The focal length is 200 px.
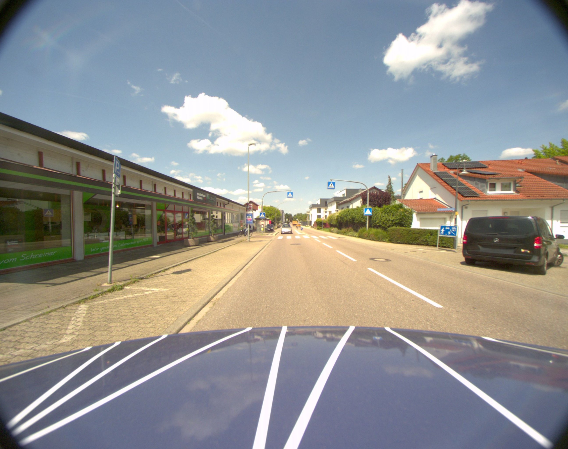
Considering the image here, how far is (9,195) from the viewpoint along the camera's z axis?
688cm

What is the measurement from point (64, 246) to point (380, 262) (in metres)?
14.1

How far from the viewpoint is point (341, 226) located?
33.0m

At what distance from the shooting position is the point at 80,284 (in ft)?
17.1

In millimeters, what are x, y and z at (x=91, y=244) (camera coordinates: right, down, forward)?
(-8252, 778, 8486)

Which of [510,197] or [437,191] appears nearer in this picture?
[510,197]

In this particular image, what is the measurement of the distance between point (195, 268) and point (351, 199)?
46.4m

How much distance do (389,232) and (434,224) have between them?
5.40 metres

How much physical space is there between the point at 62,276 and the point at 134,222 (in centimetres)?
1259

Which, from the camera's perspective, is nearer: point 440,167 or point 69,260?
point 69,260

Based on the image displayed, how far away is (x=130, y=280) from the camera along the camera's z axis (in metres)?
5.42

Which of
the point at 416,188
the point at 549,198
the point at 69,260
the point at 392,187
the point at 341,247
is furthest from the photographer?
the point at 392,187

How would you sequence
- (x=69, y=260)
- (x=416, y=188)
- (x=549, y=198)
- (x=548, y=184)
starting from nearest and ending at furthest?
(x=69, y=260) → (x=549, y=198) → (x=548, y=184) → (x=416, y=188)

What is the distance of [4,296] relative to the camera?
4370 mm

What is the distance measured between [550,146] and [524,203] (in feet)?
118

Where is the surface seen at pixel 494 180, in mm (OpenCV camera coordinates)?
(16855, -3681, 16083)

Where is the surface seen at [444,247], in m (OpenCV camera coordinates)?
(10.67, 1.36, 13.35)

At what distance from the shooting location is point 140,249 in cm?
1111

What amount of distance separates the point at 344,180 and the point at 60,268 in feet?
66.4

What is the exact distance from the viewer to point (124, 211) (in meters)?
15.5

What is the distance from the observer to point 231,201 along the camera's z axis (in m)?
26.7

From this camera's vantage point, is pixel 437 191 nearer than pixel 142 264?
No

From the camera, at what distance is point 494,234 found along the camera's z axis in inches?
257
